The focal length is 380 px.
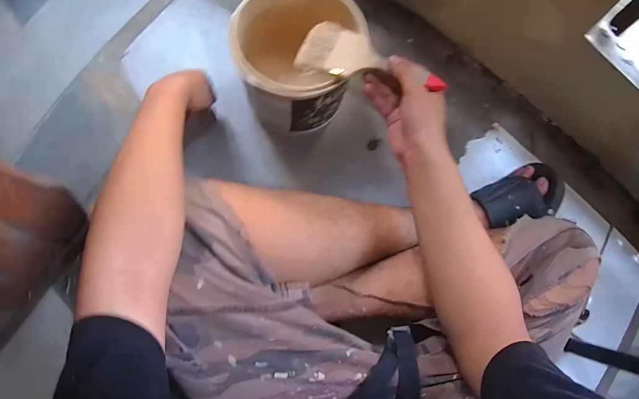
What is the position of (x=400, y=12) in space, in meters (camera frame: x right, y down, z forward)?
(0.171, -0.383, 0.710)

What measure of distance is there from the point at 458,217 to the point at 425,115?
0.12 meters

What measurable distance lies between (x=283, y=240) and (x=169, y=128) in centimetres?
17.0

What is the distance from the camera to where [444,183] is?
39.6 cm

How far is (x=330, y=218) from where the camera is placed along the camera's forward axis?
458 millimetres

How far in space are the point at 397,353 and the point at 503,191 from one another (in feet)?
0.95

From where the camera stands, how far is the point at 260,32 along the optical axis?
1.743 feet

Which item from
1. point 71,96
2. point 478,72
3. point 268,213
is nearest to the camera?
point 268,213

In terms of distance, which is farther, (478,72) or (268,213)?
(478,72)

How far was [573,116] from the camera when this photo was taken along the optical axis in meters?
0.64

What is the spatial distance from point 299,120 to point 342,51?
0.487ft

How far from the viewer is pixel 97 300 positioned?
0.25 m

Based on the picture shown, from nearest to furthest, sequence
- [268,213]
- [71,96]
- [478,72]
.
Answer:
[268,213], [71,96], [478,72]

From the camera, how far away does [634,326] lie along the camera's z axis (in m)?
0.64

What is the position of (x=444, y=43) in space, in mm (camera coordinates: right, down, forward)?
(263, -315, 712)

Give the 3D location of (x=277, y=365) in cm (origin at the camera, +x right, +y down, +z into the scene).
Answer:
(-4.4, 18.0, 38.2)

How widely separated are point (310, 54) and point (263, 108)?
18.1 cm

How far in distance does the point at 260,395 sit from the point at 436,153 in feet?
1.10

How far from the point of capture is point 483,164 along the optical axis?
25.64 inches

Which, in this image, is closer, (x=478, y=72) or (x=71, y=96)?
(x=71, y=96)

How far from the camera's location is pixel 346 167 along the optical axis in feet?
2.05

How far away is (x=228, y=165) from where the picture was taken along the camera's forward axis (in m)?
0.62
